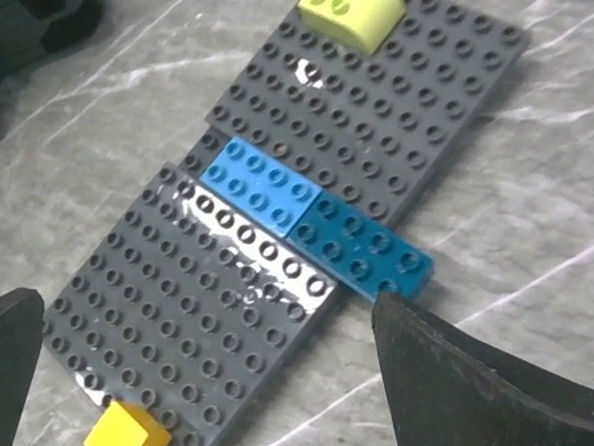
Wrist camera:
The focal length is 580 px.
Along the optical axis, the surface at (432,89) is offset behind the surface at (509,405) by 22.5 cm.
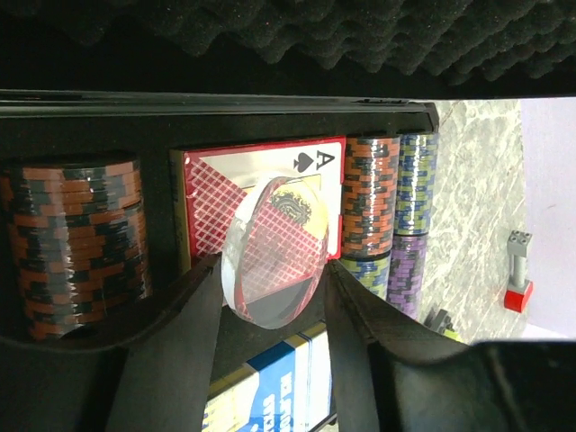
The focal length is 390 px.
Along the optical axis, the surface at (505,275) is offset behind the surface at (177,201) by 58.2 cm.
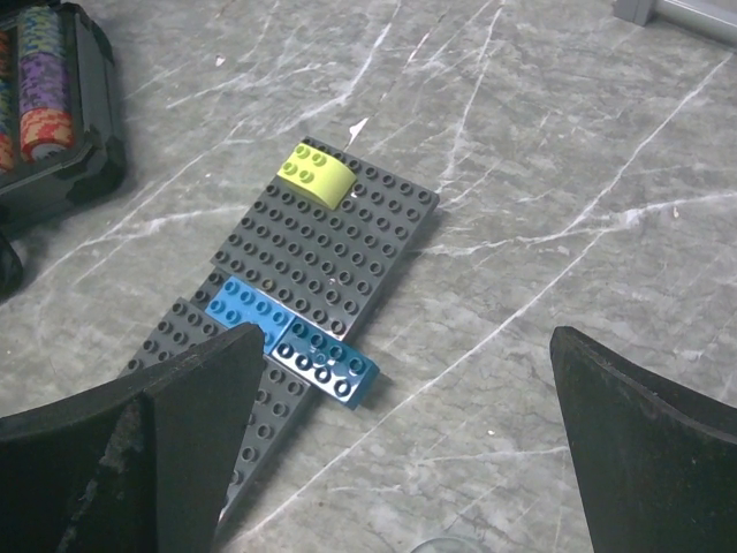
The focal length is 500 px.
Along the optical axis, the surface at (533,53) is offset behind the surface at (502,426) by 10.9 cm.
